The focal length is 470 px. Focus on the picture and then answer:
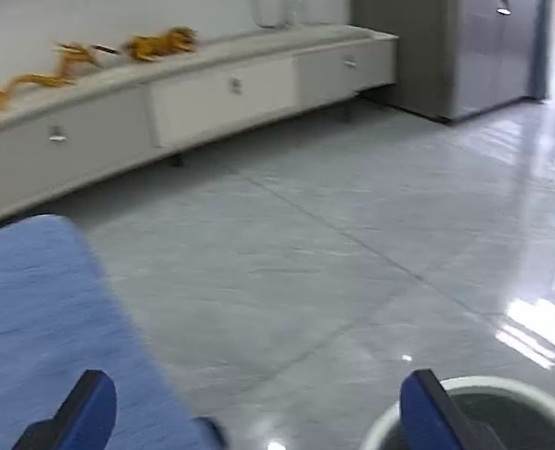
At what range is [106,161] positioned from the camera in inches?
54.87

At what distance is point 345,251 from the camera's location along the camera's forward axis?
1204 mm

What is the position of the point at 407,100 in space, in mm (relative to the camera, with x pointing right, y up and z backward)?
(612, 593, -2078)

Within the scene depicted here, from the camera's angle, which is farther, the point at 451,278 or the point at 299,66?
the point at 299,66

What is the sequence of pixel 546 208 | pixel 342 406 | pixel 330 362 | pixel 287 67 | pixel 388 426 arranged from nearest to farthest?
pixel 388 426 < pixel 342 406 < pixel 330 362 < pixel 546 208 < pixel 287 67

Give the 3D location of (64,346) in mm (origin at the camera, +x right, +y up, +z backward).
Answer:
(-156, -88, -306)

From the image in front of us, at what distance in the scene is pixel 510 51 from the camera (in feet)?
6.676

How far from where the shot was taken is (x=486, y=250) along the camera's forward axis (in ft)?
3.881

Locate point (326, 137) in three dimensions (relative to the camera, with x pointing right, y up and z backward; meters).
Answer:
(0.202, 0.361, -1.890)

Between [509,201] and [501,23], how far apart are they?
107.0cm

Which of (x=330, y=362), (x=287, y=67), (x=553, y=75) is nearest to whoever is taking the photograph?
(x=330, y=362)

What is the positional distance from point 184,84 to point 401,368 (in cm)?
110.6

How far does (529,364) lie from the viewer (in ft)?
2.715

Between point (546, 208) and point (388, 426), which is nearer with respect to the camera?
point (388, 426)

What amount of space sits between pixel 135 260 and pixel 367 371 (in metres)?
0.685

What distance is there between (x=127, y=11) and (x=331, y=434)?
1502 millimetres

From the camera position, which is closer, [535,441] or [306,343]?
[535,441]

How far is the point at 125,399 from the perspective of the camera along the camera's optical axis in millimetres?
266

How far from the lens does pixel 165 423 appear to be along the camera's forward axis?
251mm

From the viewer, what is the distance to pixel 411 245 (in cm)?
121.4

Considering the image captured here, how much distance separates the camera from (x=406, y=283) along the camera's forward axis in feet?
3.538

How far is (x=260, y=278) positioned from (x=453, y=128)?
4.382 ft

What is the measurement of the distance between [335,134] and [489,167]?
2.141 feet
